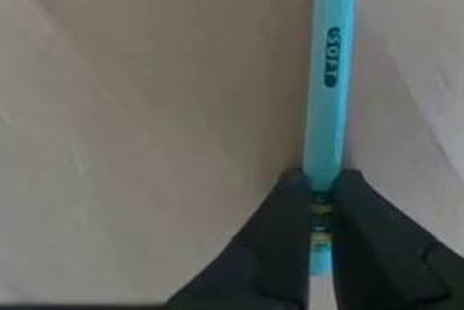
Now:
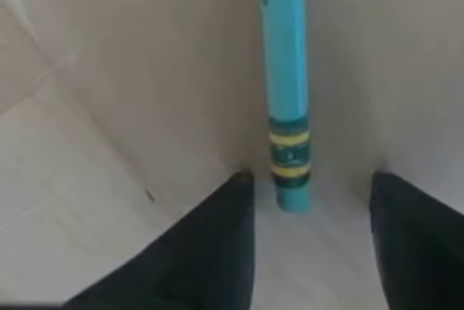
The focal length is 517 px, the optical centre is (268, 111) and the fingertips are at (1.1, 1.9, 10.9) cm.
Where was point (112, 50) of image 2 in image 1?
[27, 227]
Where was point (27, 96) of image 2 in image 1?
out of view
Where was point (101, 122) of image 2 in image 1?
[20, 288]
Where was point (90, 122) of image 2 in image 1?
[9, 289]
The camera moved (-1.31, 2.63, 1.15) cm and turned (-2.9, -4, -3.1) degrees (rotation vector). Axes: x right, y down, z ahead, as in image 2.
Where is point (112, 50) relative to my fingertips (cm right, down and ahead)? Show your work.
Match in image 1: (27, 227)
Lens distortion: small
With the camera's turn undone = (27, 227) rotated by (2.9, 4, 3.1) degrees = (67, 185)
Parallax in y = 185 − 50 = 135 px
Pixels from centre = 185 − 111 = 74 px
Depth = (focal length × move down − pixels from centre × move ahead) ÷ parallax = (517 × 2.63 − 74 × 1.15) ÷ 135 = (1359.71 − 85.1) ÷ 135 = 1274.61 ÷ 135 = 9.4 cm
Right of the camera = (x − centre x) × depth ÷ focal length = (112 − 268) × 9.4 ÷ 517 = -2.8 cm
Down from the camera = (y − centre y) × depth ÷ focal length = (50 − 111) × 9.4 ÷ 517 = -1.1 cm
Offset = (right, down, depth) − fingertips = (-2.8, -1.1, 9.4) − (1.1, 1.9, 10.9) = (-3.9, -3.0, -1.5) cm
If I closed now, would that point be between the fingertips? no
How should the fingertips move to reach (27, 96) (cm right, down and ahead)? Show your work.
Match in image 1: out of view, so can't triangulate
Depth by eye ≈ 9.7 cm
Right of the camera = (x − centre x) × depth ÷ focal length = (27 − 268) × 9.7 ÷ 517 = -4.5 cm
Down from the camera = (y − centre y) × depth ÷ focal length = (96 − 111) × 9.7 ÷ 517 = -0.3 cm
Offset = (right, down, depth) − fingertips = (-4.5, -0.3, 9.7) − (1.1, 1.9, 10.9) = (-5.6, -2.2, -1.2) cm
If I closed now, would that point be between the fingertips? no
